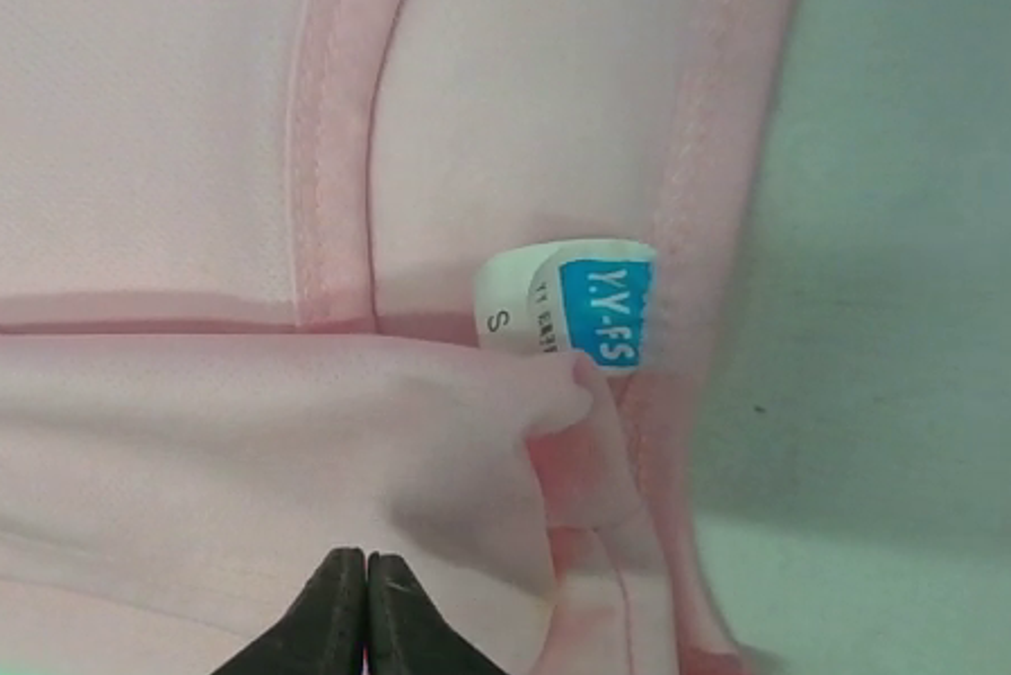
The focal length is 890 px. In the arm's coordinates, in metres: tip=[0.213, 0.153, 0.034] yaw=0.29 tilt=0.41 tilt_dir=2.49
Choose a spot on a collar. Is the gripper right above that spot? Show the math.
Collar: at (335, 168)
Going straight down, the gripper lands at: (389, 510)
Gap right in the image ≈ -0.010 m
Gap up in the image ≈ 0.059 m
Image right, in the arm's axes = (cos(yaw), sin(yaw)) = (cos(0.29), sin(0.29)) = (0.958, 0.286)
Image up, in the arm's axes = (-sin(yaw), cos(yaw)) = (-0.286, 0.958)
Move = gap right × image right + gap up × image up = -0.010 × (0.958, 0.286) + 0.059 × (-0.286, 0.958) = (-0.026, 0.054) m
New position = tip + move = (0.213, 0.153) + (-0.026, 0.054) = (0.187, 0.207) m
Length of the move = √((-0.026)² + 0.054²) = 0.060 m
Lined up (within 0.02 m)? 0.060 ≥ 0.02, so no
